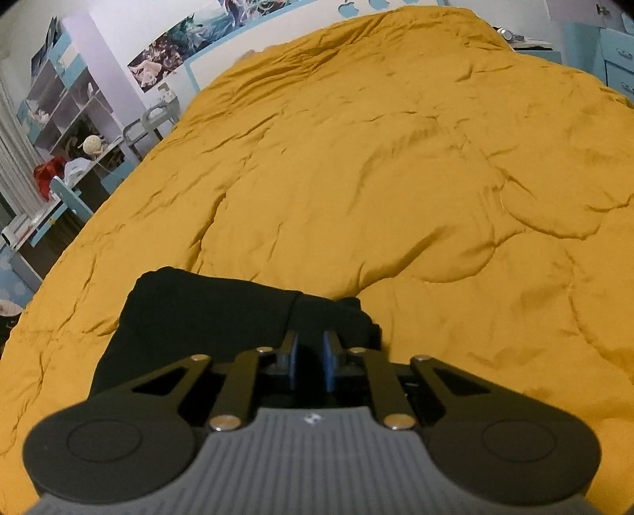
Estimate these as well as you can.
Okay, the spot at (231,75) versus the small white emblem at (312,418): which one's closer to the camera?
The small white emblem at (312,418) is nearer the lens.
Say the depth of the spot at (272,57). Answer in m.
It's roughly 1.25 meters from the lens.
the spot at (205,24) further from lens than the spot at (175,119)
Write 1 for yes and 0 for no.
0
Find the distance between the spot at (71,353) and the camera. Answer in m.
Roughly 0.34 meters from the viewpoint.
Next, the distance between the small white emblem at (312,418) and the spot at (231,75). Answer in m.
Close to 1.74 meters.
